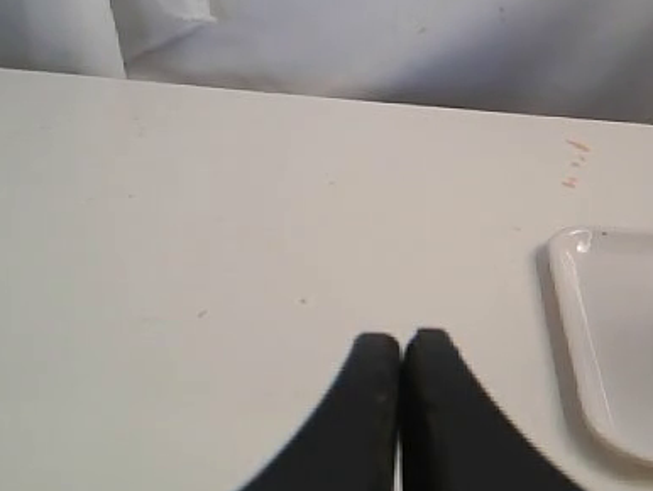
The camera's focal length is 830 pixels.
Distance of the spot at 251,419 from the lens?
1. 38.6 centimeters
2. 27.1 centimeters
1
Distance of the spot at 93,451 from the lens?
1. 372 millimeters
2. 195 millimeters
1
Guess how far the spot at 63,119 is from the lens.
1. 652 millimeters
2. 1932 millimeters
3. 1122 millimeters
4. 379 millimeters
1
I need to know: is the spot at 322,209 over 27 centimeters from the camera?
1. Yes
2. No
1
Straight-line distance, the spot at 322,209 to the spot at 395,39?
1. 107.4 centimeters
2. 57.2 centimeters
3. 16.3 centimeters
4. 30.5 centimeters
4
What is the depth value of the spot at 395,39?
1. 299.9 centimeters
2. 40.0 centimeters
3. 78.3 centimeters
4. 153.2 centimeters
3
